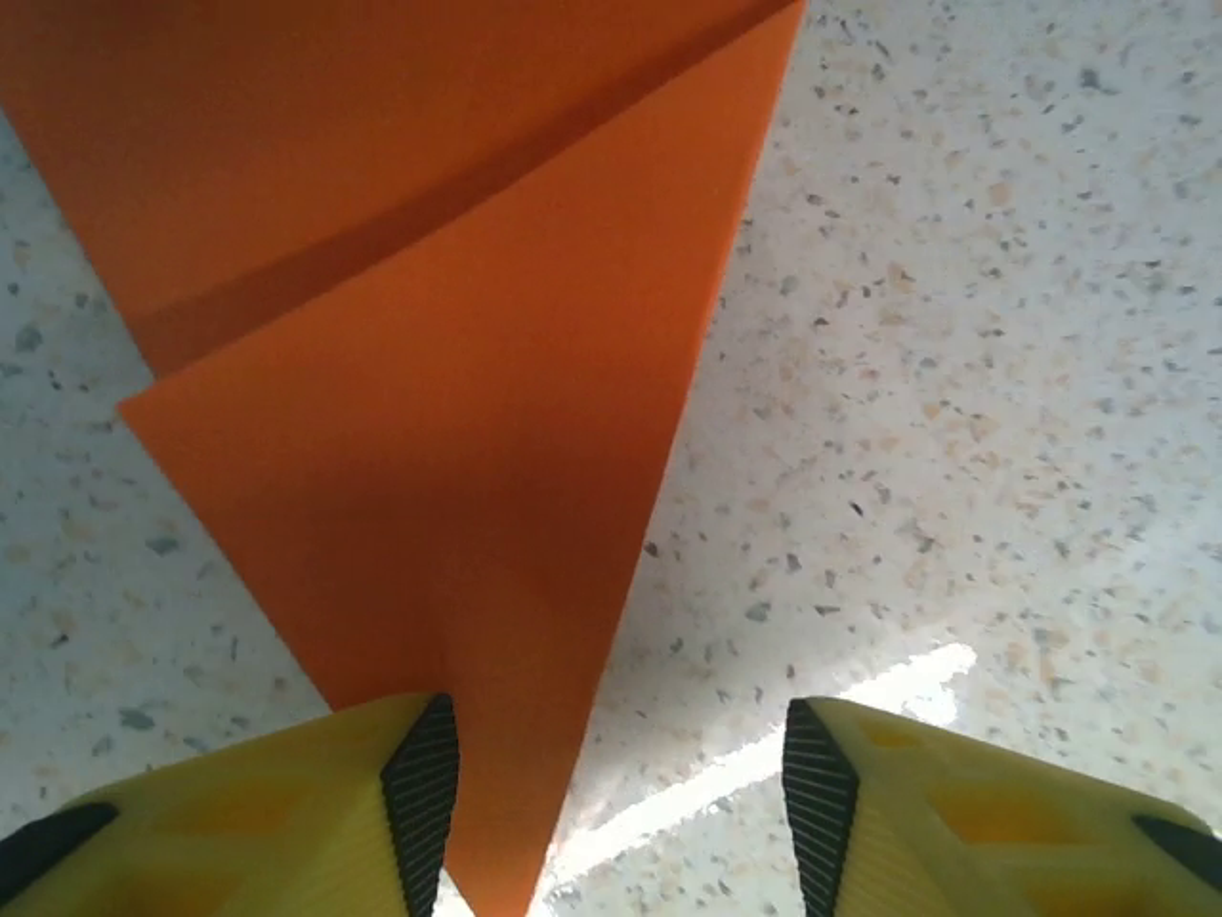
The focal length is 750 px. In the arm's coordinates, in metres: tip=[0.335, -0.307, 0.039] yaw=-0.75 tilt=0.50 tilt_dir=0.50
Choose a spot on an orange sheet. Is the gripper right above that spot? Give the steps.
Orange sheet: at (413, 243)
Where the gripper would land: (594, 672)
Offset right in the image: about -0.027 m
Offset up in the image: about 0.067 m
Image right, in the arm's axes = (cos(yaw), sin(yaw)) = (cos(-0.75), sin(-0.75)) = (0.732, -0.682)
Image up, in the arm's axes = (-sin(yaw), cos(yaw)) = (0.682, 0.732)
Move = offset right * image right + offset up * image up = -0.027 * (0.732, -0.682) + 0.067 * (0.682, 0.732) = (0.026, 0.067) m
Goal = tip + move = (0.335, -0.307) + (0.026, 0.067) = (0.361, -0.240) m
Distance to move = sqrt(0.026^2 + 0.067^2) = 0.072 m
Lined up (within 0.02 m)? 0.072 >= 0.02, so no
